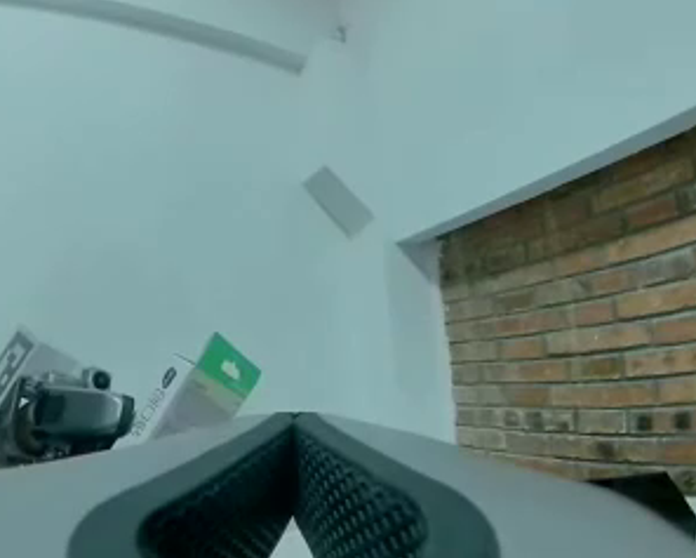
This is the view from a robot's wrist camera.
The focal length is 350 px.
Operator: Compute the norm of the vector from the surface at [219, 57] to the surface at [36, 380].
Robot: 120.2 centimetres
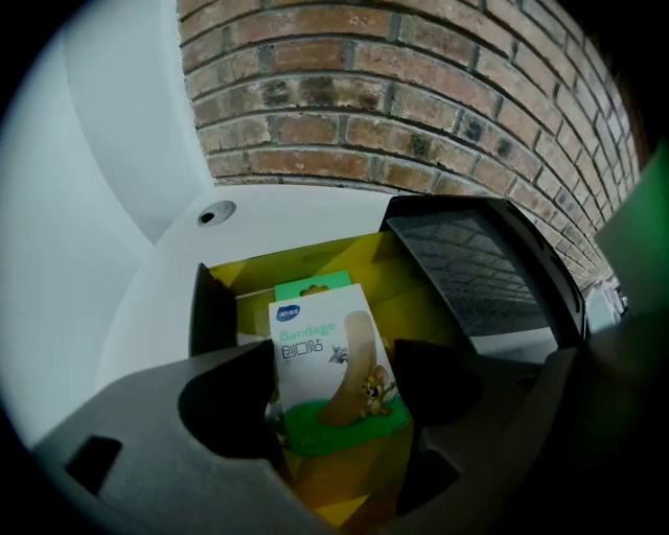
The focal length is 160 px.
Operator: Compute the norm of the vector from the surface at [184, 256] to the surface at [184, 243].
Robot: 2.8 centimetres
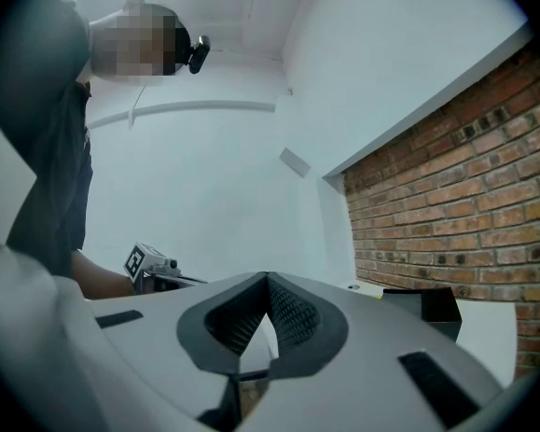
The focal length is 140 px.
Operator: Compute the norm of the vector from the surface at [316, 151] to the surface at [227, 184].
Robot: 65.0 centimetres
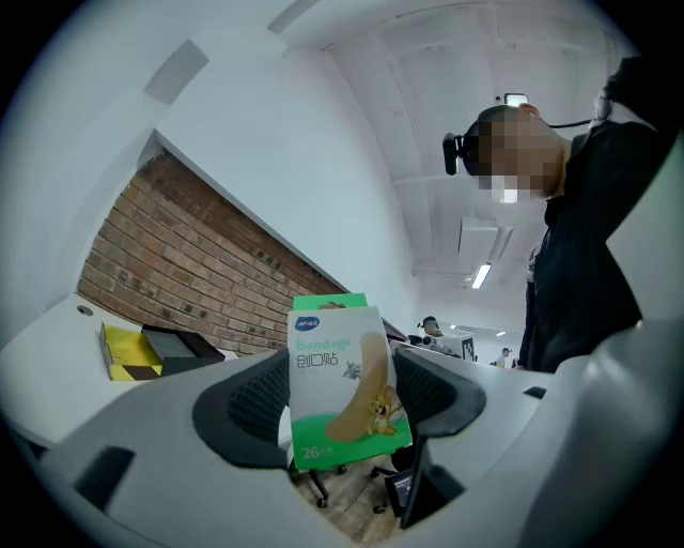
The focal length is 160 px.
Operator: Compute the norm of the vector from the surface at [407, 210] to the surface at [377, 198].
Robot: 105.3 centimetres
